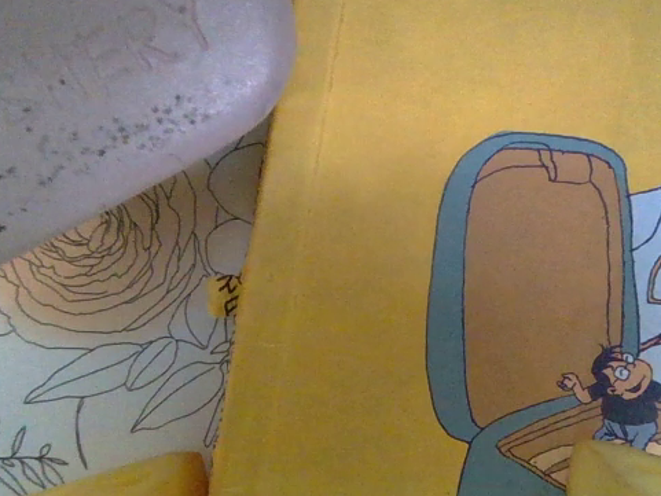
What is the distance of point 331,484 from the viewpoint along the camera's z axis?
0.09m

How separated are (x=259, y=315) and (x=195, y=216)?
0.02 meters

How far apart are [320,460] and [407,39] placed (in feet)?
0.23

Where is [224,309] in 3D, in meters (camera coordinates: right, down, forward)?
(-0.019, 0.011, 0.096)

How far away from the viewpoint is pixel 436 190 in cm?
8.9

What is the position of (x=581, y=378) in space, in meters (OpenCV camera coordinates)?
(0.045, 0.023, 0.091)

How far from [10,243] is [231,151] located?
0.135 feet

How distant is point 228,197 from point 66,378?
41mm

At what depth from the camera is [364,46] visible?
9.0cm

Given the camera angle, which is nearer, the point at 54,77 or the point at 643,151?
the point at 54,77

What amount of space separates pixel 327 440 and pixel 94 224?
0.05 metres

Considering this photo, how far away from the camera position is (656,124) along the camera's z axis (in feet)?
0.31

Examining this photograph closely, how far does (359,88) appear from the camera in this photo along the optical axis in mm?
89

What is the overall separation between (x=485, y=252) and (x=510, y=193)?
1.1 centimetres

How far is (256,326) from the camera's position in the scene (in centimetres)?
8.6

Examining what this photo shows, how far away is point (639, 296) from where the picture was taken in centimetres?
9.2

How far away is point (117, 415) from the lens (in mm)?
93

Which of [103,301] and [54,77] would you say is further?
[103,301]

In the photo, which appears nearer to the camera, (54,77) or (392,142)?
(54,77)

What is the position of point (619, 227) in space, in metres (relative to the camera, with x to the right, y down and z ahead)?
(0.052, -0.004, 0.092)

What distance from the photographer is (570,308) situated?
9.1cm
